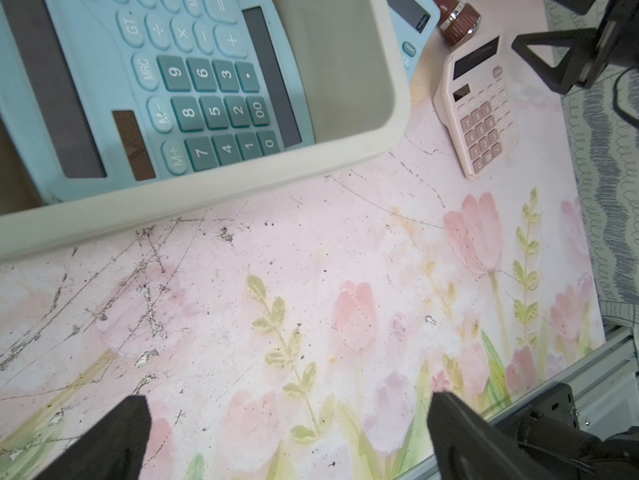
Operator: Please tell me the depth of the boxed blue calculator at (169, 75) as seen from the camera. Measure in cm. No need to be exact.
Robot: 15 cm or so.
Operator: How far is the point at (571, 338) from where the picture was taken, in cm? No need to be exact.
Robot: The depth is 49 cm.
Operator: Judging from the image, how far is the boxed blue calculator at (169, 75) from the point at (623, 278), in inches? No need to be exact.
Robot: Roughly 29 in in a straight line.
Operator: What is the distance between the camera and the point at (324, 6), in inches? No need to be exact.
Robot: Depth: 7 in.
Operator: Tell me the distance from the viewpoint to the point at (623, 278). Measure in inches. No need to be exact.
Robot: 22 in.
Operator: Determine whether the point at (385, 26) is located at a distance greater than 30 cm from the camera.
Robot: no
